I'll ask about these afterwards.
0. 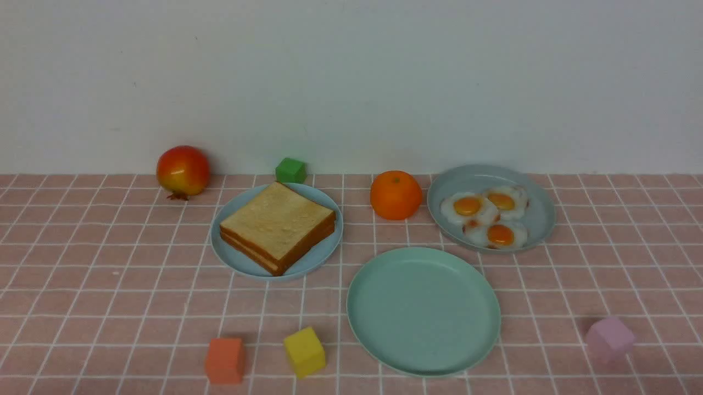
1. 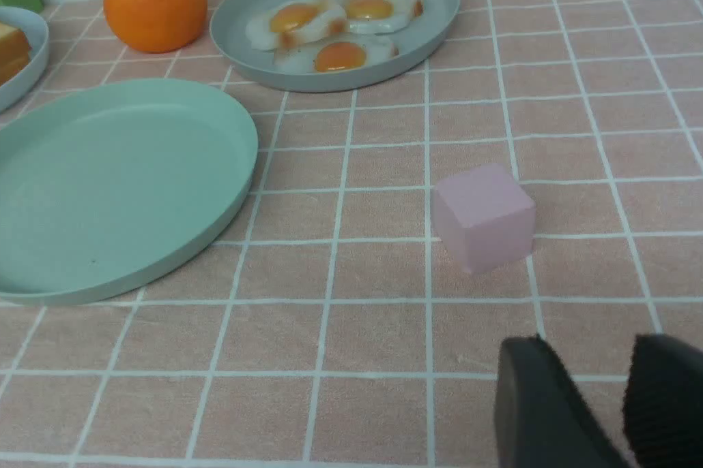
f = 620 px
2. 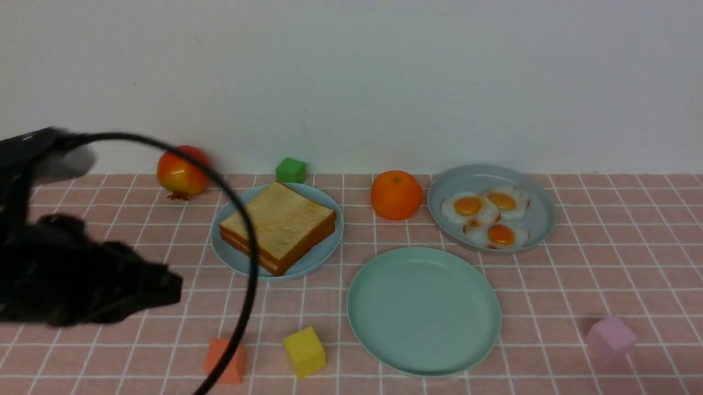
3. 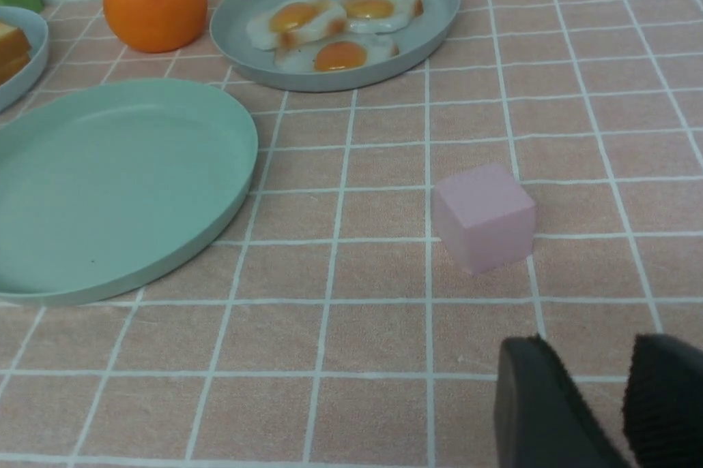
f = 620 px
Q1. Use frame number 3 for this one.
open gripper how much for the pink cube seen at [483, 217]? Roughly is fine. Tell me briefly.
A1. Looks like 50 millimetres.

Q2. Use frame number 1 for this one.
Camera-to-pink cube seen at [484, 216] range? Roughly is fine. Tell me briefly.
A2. 272 millimetres, roughly.

